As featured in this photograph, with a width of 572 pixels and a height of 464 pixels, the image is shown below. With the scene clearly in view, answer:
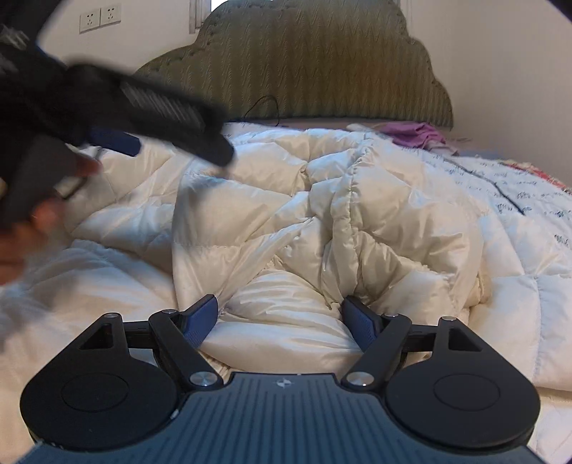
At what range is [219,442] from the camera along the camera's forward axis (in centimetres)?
3.8

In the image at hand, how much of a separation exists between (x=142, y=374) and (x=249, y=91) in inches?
42.49

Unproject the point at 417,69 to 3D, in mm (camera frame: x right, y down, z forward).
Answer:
(795, -1013, 1191)

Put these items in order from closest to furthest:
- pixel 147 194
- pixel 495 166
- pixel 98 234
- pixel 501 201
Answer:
pixel 98 234 < pixel 147 194 < pixel 501 201 < pixel 495 166

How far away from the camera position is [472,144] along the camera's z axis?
3.584ft

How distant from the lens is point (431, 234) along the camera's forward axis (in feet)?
0.344

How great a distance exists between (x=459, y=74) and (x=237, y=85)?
163.0 cm

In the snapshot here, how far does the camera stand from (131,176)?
231 mm

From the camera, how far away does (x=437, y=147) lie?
0.697 meters

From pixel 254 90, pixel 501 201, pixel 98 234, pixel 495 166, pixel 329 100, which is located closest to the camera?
pixel 98 234

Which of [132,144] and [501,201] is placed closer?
[132,144]

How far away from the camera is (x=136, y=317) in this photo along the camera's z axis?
0.128 m

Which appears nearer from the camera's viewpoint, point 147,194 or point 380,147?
point 380,147

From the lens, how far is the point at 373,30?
968 millimetres

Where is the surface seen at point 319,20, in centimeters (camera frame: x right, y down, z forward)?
(15.6, -95.9, 85.8)

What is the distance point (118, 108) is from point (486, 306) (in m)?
0.212

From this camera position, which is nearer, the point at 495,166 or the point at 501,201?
the point at 501,201

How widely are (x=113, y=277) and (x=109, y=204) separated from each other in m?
0.105

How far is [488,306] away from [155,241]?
8.81 inches

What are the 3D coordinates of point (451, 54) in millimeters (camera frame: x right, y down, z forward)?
(1171, -1295, 1237)

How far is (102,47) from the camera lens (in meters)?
0.612

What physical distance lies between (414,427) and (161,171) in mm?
280

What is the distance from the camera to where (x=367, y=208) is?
0.418 ft
